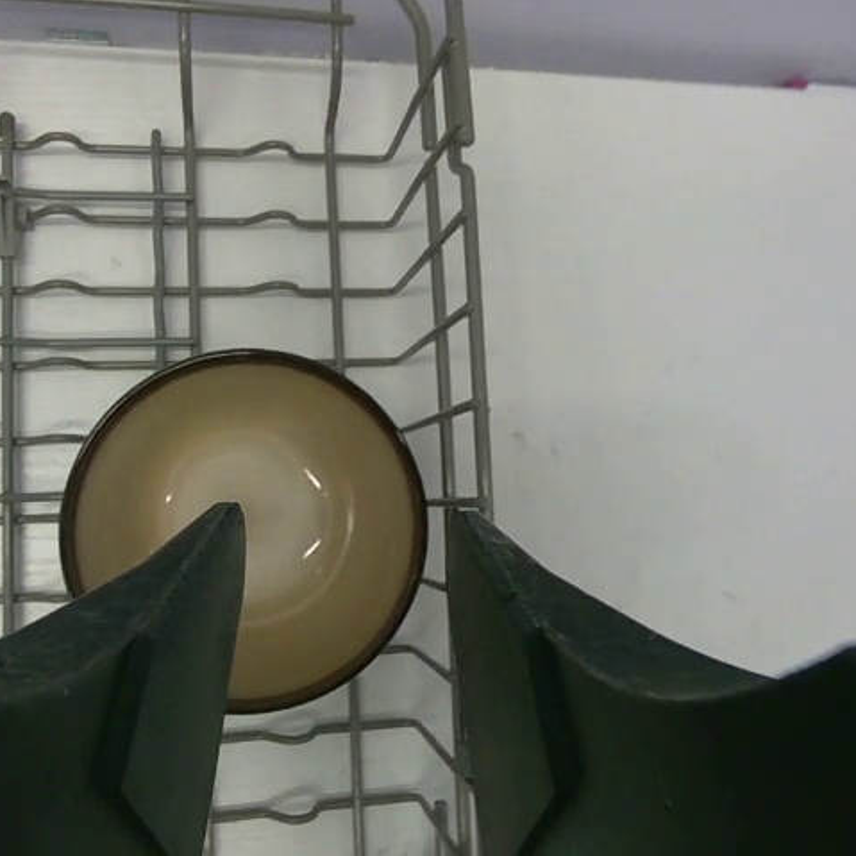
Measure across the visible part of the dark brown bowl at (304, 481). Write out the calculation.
True span: about 11.2 cm
Opposite edges: (108, 411), (399, 627)
Span in pixels = sqrt((399 - 108)^2 + (627 - 411)^2) = 362 px
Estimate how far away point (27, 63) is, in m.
0.304
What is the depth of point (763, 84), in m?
0.375
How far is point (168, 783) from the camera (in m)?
0.087
